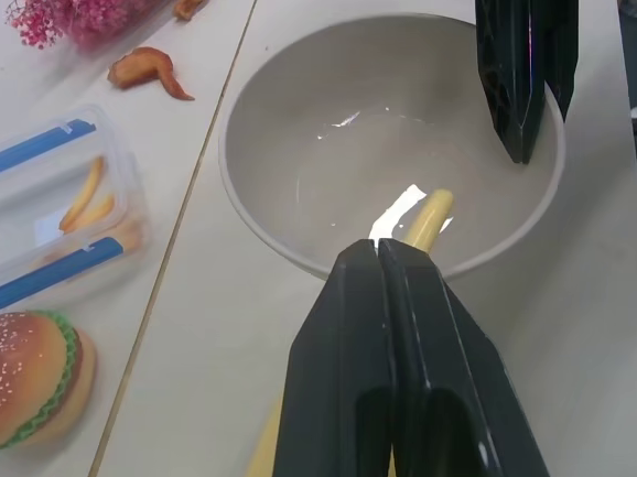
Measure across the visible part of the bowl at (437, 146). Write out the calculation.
Actual span ~ 11.8 cm
Endpoints: (219, 146), (564, 146)
Span in pixels = 564 - 219 = 345 px
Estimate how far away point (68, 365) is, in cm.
28.0
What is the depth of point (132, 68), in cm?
43.6
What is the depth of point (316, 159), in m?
0.198
